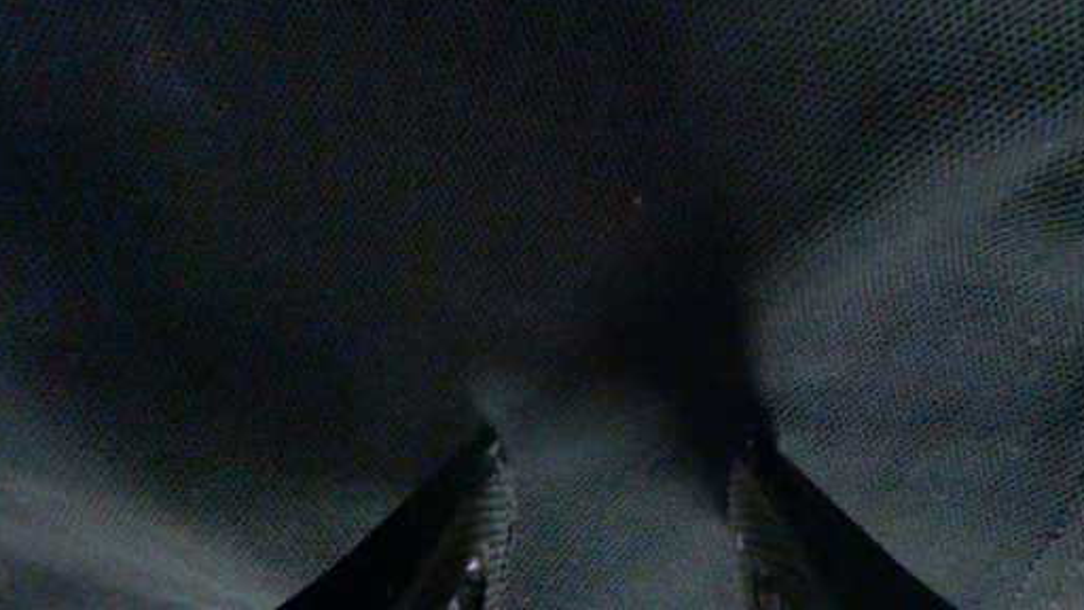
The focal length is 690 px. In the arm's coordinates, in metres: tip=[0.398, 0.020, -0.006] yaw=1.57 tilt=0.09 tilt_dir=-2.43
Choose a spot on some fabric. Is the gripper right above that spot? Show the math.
Fabric: at (631, 155)
Going straight down, the gripper lands at: (618, 466)
Error right in the image ≈ 0.002 m
Error up in the image ≈ 0.045 m
Image right, in the arm's axes = (cos(yaw), sin(yaw)) = (cos(1.57), sin(1.57)) = (0.001, 1.000)
Image up, in the arm's axes = (-sin(yaw), cos(yaw)) = (-1.000, 0.001)
Move = error right × image right + error up × image up = 0.002 × (0.001, 1.000) + 0.045 × (-1.000, 0.001) = (-0.045, 0.002) m
Goal = tip + move = (0.398, 0.020) + (-0.045, 0.002) = (0.353, 0.022) m
Length of the move = √((-0.045)² + 0.002²) = 0.045 m
Lined up (within 0.02 m)? 0.045 ≥ 0.02, so no
